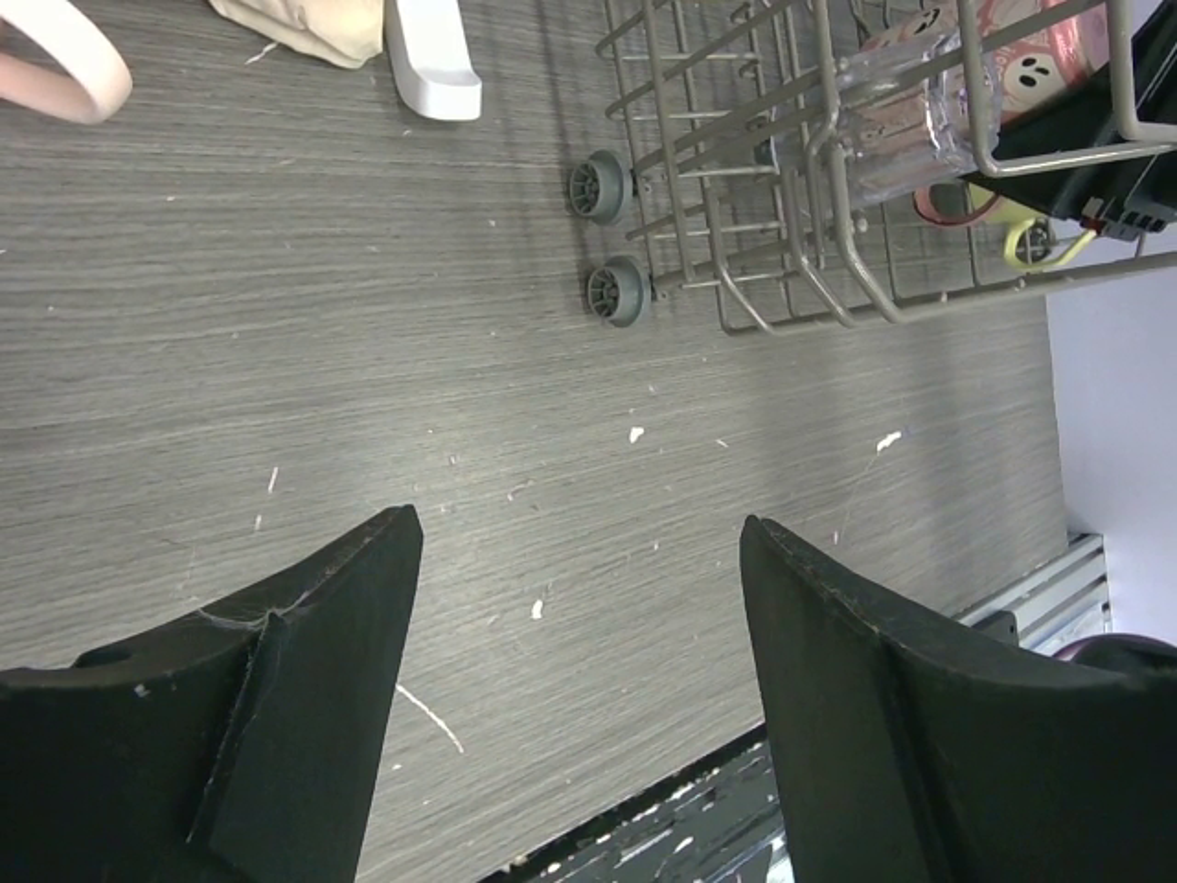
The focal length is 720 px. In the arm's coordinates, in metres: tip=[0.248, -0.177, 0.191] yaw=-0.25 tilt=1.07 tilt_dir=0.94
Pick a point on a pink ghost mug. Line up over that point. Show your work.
Pink ghost mug: at (1052, 59)
Spot straight below the gripper: (335, 509)
Gap right in the image ~ 0.298 m
Gap up in the image ~ 0.225 m
Image right, in the arm's axes = (cos(yaw), sin(yaw)) = (cos(-0.25), sin(-0.25)) = (0.969, -0.247)
Image up, in the arm's axes = (-sin(yaw), cos(yaw)) = (0.247, 0.969)
Move = gap right * image right + gap up * image up = 0.298 * (0.969, -0.247) + 0.225 * (0.247, 0.969) = (0.344, 0.144) m
Goal = tip + move = (0.248, -0.177) + (0.344, 0.144) = (0.592, -0.033) m
Length of the move = sqrt(0.344**2 + 0.144**2) = 0.373 m
Lined up to begin with (within 0.02 m)? 0.373 >= 0.02, so no
